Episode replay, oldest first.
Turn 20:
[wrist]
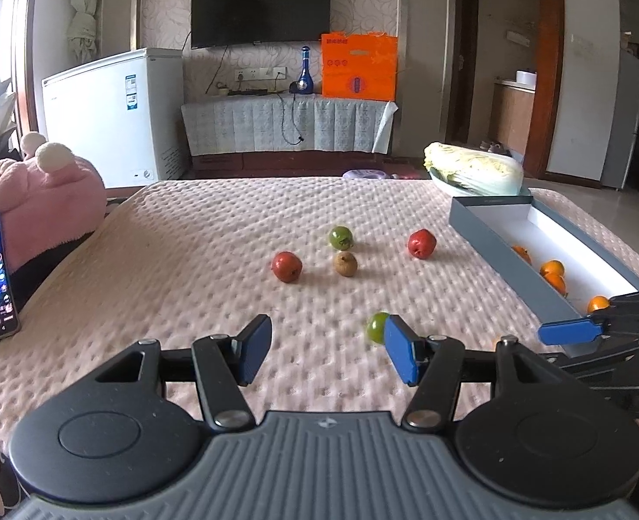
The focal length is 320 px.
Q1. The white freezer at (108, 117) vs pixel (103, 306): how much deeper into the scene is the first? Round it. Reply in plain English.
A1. Roughly 44 inches.

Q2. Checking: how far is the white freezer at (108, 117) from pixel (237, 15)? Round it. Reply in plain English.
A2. About 41 inches, straight-line.

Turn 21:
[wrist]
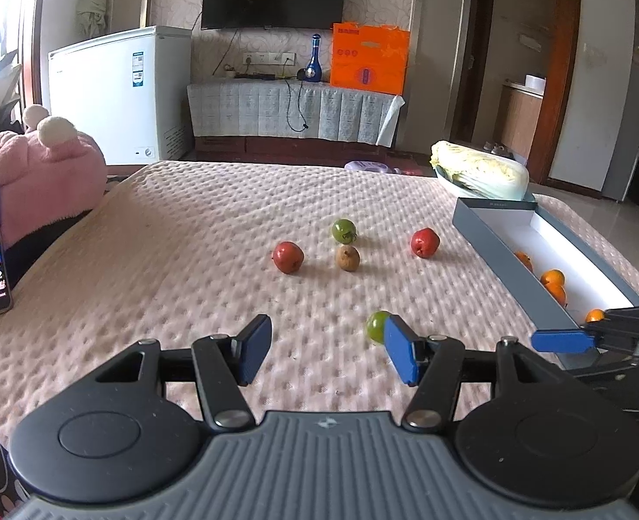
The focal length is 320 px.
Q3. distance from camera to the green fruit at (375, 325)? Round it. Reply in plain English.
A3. It's 10 inches away.

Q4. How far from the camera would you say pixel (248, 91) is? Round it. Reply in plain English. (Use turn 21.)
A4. Around 64 inches.

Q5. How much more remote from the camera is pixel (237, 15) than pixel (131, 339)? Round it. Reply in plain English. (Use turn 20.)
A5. Around 54 inches, I think.

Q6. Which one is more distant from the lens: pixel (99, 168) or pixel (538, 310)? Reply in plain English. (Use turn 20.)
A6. Looks like pixel (99, 168).

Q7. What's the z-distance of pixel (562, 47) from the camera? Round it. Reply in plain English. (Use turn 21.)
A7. The camera is 64 inches from pixel (562, 47).

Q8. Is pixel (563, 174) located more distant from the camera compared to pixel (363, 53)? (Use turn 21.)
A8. yes

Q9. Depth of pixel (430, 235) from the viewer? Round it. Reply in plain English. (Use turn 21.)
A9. Approximately 14 inches.

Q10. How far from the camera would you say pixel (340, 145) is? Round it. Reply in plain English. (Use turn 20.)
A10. About 71 inches.

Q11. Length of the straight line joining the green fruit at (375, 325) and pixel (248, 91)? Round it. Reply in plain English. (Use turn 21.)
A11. It's about 69 inches.

